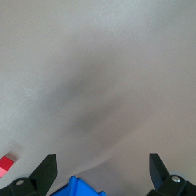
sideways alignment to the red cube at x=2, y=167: Left: 29.1 cm.
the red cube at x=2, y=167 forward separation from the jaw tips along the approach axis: 25.3 cm.
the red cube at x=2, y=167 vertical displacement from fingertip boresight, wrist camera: Down: 16.0 cm.
